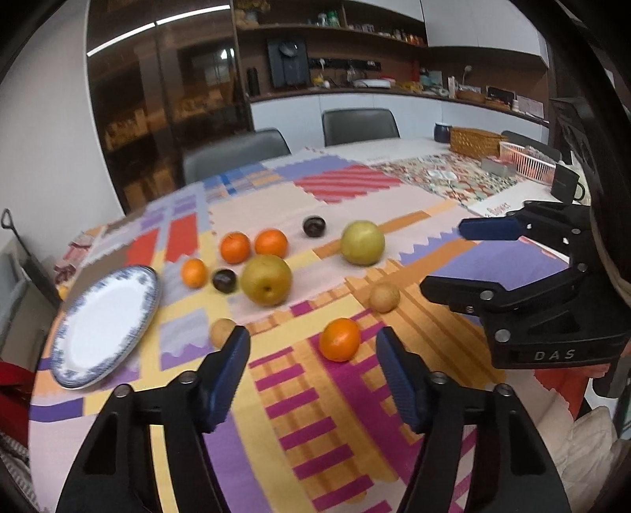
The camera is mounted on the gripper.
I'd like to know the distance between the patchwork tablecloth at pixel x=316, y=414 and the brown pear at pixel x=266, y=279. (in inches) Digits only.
4.6
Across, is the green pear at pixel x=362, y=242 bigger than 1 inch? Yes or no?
yes
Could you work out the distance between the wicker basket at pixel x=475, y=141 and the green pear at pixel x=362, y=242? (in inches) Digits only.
28.2
